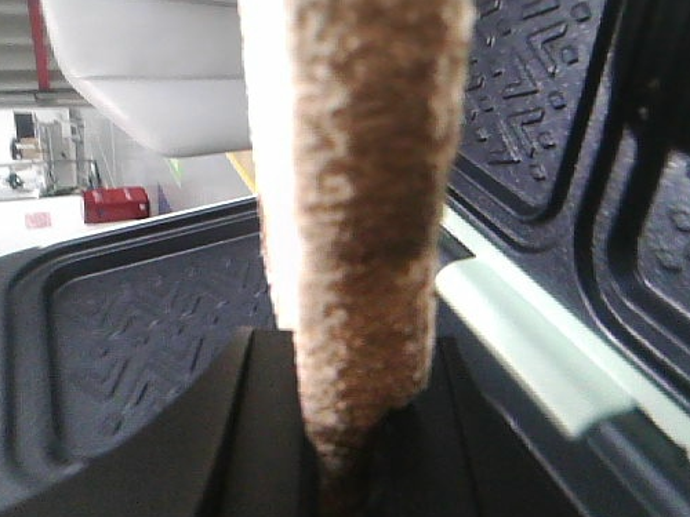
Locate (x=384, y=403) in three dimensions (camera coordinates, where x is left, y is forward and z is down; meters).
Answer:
(-0.005, 0.088, 0.018)

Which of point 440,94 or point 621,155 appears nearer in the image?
point 440,94

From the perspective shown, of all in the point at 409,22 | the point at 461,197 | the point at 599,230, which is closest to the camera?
the point at 409,22

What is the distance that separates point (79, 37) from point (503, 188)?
1.047 m

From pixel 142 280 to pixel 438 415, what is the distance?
0.649 feet

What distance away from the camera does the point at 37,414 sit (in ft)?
0.701

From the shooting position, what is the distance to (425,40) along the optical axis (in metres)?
0.060

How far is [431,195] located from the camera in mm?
70

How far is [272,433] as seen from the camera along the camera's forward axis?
0.296 feet

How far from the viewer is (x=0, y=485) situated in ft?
0.629

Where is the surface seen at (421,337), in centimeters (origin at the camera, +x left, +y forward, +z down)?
(-0.9, 8.4, 1.0)

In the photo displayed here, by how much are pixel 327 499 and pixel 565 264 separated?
5.45 inches

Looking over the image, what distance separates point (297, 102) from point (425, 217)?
0.019 metres

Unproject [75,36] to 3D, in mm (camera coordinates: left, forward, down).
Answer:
(436, 1097, -360)

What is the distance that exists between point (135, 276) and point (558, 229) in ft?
0.527

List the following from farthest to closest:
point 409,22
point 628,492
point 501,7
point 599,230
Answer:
point 501,7 > point 599,230 > point 628,492 > point 409,22

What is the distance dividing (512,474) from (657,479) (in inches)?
4.41

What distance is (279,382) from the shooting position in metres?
0.101

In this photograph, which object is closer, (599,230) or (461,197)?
(599,230)

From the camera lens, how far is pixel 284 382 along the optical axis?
10.1 cm

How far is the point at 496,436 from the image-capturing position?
90mm

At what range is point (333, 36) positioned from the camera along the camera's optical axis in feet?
0.193

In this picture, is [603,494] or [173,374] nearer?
[603,494]
